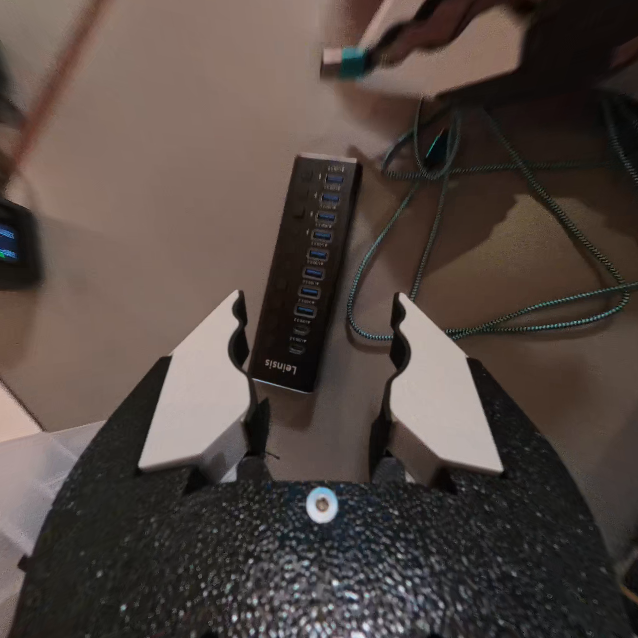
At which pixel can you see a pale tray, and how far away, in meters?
[34,466], 0.161 meters

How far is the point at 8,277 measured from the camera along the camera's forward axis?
0.233 meters

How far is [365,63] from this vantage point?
17.1cm

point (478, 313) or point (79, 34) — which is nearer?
point (478, 313)

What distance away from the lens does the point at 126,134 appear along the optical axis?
0.247 m

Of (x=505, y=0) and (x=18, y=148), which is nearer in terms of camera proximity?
(x=505, y=0)

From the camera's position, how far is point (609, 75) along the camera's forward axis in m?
0.140

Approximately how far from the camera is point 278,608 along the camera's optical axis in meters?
0.039

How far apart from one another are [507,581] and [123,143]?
1.170 ft

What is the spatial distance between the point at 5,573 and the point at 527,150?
1.667 ft

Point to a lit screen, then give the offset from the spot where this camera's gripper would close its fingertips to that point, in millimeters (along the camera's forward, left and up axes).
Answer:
(13, 248), offset (83, 269, 47)

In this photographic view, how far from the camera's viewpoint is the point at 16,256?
0.775 feet

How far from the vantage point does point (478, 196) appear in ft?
0.644

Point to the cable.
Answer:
[435, 223]

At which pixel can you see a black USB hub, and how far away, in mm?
(310, 269), 191 mm

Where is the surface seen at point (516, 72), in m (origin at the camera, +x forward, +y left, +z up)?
(0.130, -0.096, 0.120)

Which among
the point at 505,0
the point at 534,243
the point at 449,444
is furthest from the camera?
the point at 534,243

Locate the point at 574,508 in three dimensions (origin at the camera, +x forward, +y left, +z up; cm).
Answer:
(5.3, -5.1, -3.8)

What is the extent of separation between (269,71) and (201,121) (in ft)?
0.234

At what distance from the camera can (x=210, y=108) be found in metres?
0.234

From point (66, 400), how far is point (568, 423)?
1.326 feet
